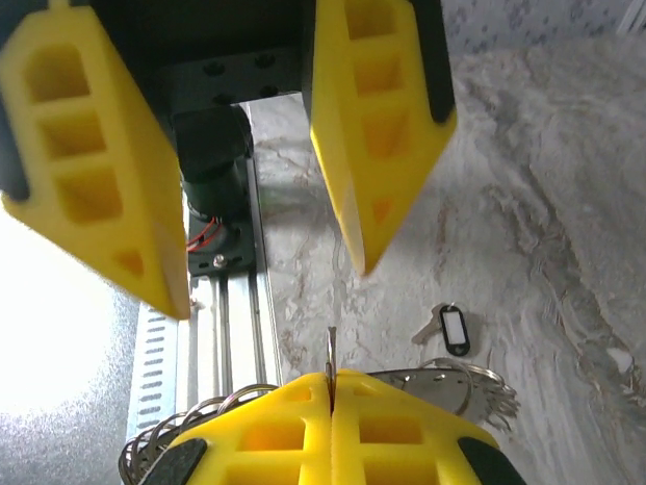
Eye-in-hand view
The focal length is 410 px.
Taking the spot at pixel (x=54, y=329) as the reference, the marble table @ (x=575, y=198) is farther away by 6.5 centimeters.
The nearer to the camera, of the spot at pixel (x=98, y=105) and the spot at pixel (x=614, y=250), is the spot at pixel (x=98, y=105).
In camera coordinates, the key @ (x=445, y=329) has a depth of 36.8 centimeters.
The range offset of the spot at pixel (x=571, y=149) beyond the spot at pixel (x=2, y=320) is 10.8 centimeters.
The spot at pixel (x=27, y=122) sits 7.6 centimeters from the camera.
